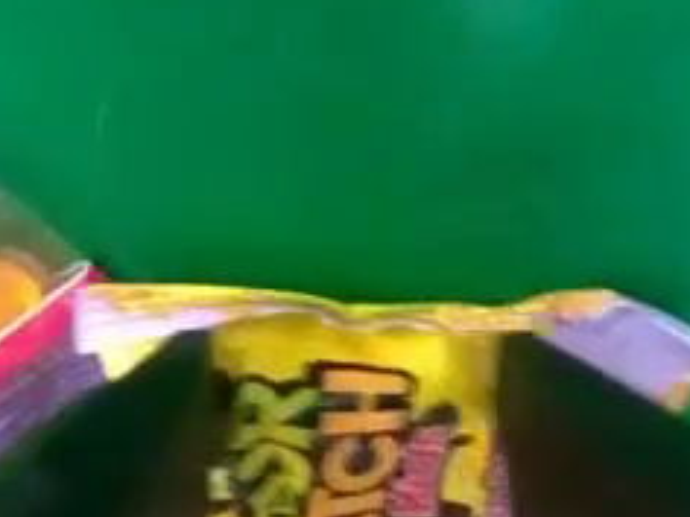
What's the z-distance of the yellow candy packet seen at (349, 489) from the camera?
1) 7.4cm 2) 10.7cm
2) 10.7cm
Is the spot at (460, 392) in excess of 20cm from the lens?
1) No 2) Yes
1) No
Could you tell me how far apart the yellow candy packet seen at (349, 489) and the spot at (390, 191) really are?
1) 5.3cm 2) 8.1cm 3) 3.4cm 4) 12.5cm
3) 3.4cm
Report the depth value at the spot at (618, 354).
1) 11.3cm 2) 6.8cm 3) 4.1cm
1) 11.3cm
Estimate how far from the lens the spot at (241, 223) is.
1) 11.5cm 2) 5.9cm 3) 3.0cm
1) 11.5cm
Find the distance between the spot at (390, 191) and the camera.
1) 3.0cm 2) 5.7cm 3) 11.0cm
3) 11.0cm
